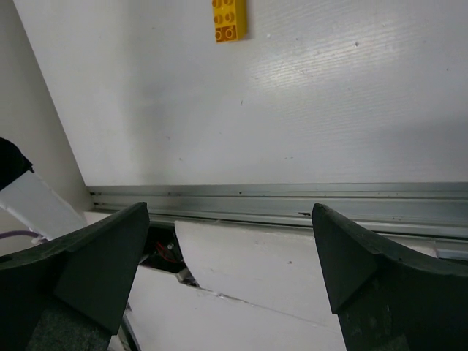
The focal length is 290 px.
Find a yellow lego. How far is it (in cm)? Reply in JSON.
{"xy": [229, 20], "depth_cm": 30.7}
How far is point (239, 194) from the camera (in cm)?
42.2
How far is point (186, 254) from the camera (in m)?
0.543
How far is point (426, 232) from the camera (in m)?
0.283
